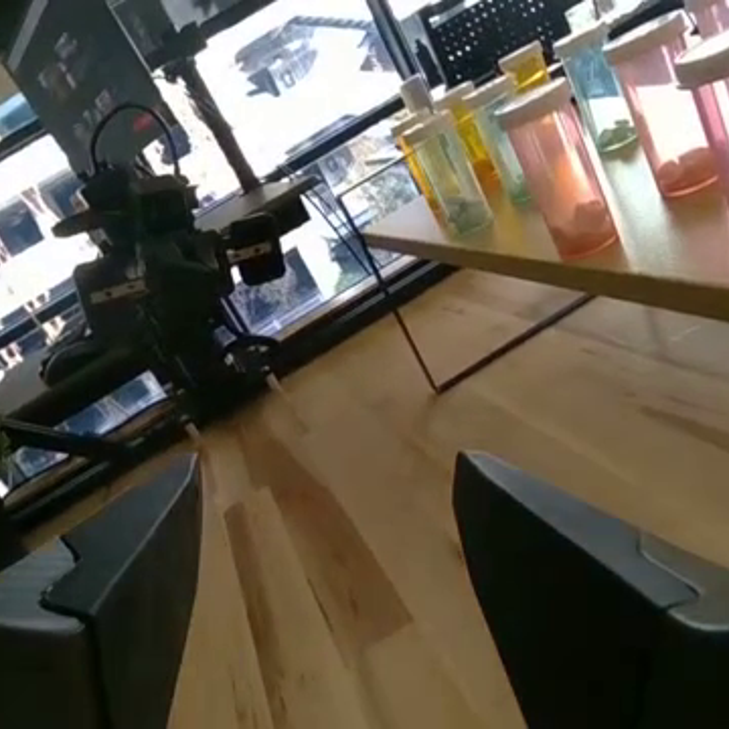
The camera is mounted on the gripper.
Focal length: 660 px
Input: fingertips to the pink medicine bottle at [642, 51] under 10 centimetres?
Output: no
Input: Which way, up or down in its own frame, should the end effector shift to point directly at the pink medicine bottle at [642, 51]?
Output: up
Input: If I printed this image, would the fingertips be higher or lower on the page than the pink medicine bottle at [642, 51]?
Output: lower
